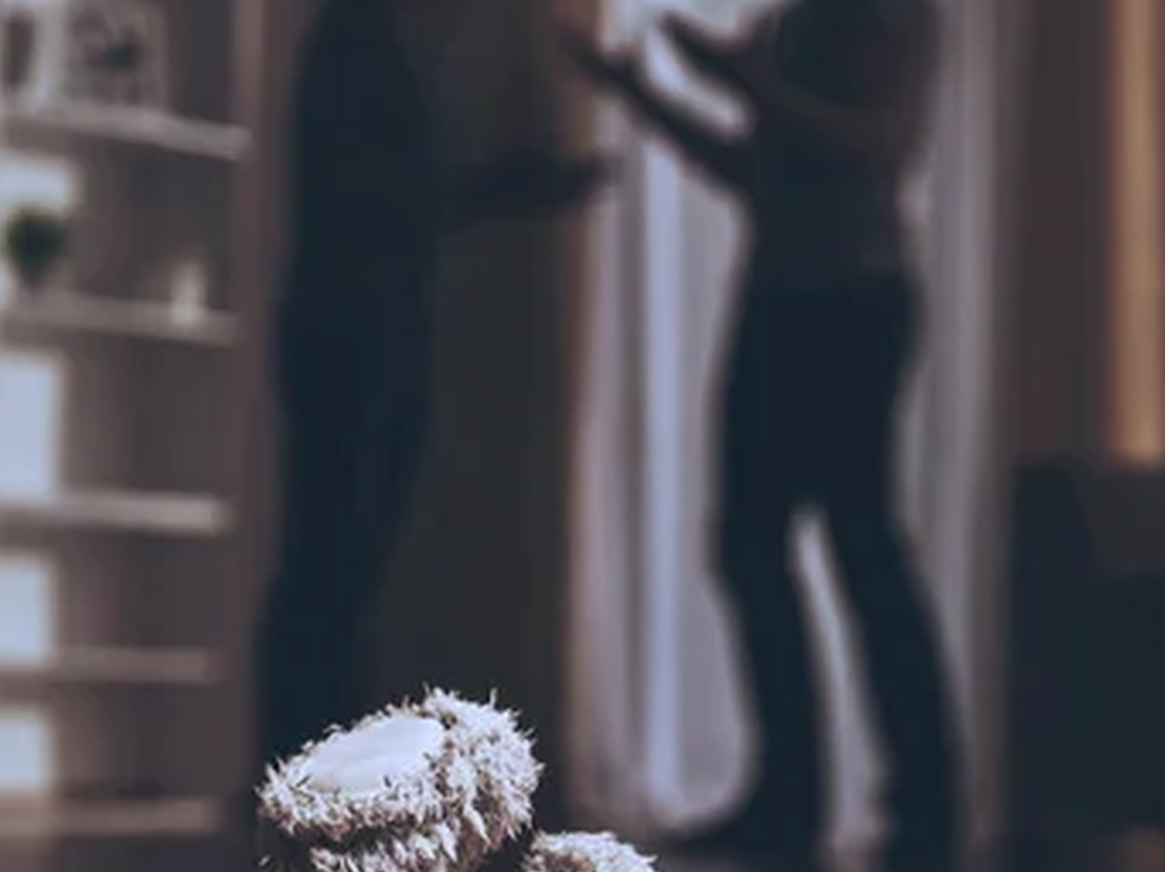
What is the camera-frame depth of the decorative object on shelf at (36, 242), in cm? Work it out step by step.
Opposite edges: (34, 206), (34, 287)
True size across the line of sight ≈ 13.6 cm
Apparent size = 287 − 206 = 81 px
Focal length ≈ 2890 px
Depth = focal length × true size / apparent size = 2890 × 13.6 / 81 = 485.2 cm
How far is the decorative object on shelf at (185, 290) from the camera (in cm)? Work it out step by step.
Opposite edges: (189, 255), (187, 325)
True size across the line of sight ≈ 12.1 cm
Apparent size = √((189 − 187)² + (325 − 255)²) = 70 px
Depth = focal length × true size / apparent size = 2890 × 12.1 / 70 = 499.6 cm
